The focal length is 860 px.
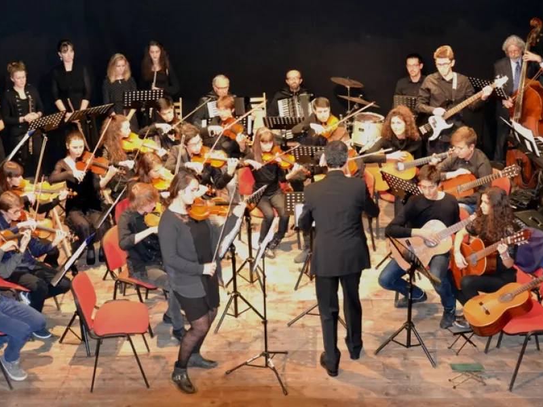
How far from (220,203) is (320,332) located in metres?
1.28

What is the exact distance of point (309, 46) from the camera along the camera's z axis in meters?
10.9

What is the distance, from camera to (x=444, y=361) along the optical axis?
6.02 meters

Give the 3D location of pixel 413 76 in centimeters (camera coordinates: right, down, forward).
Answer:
(160, -144, 982)

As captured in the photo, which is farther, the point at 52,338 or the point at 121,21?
the point at 121,21

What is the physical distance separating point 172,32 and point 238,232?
5.97 meters

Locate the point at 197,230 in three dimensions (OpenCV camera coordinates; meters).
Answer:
(-0.47, 0.18, 5.49)

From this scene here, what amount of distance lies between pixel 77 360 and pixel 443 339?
2.67 meters

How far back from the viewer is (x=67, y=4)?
10.6 m

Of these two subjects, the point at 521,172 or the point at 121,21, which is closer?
the point at 521,172

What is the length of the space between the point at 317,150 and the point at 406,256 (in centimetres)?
161

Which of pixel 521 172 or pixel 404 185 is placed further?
pixel 521 172

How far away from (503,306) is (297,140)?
4099mm

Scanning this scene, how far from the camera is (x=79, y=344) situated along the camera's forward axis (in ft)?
21.0

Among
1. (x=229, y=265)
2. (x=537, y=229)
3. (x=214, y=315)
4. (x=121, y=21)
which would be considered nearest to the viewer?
(x=214, y=315)

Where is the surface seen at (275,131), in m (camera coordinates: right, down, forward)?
(0.05, -0.86, 10.22)

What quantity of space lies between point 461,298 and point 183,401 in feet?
7.19

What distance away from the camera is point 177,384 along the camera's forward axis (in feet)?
18.8

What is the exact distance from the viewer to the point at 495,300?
5761 millimetres

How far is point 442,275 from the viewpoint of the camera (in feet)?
21.2

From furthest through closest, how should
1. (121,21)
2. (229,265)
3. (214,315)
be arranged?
(121,21)
(229,265)
(214,315)

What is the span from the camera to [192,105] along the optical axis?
1122cm

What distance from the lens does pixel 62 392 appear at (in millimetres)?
5753
